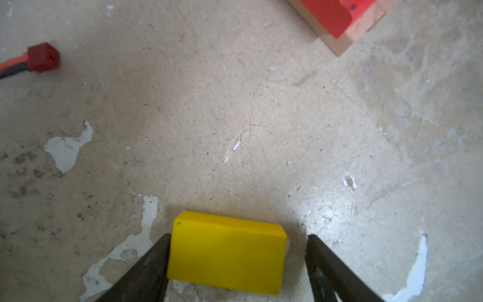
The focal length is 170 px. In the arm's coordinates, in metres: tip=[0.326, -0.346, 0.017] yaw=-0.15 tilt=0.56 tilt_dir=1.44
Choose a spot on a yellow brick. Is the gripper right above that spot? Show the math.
Yellow brick: pixel (227, 253)
Going straight down, the gripper lands at: (238, 247)
Gap right in the image ≈ -0.005 m
Gap up in the image ≈ 0.002 m
Image right, in the arm's axes = (cos(yaw), sin(yaw)) = (cos(-0.15), sin(-0.15)) = (0.989, -0.149)
Image up, in the arm's axes = (-sin(yaw), cos(yaw)) = (0.149, 0.989)
Move = gap right × image right + gap up × image up = -0.005 × (0.989, -0.149) + 0.002 × (0.149, 0.989) = (-0.005, 0.003) m
Goal = tip + move = (0.326, -0.346) + (-0.005, 0.003) = (0.321, -0.343) m
Length of the move = √((-0.005)² + 0.003²) = 0.006 m
Lined up (within 0.02 m)? 0.006 < 0.02, so yes
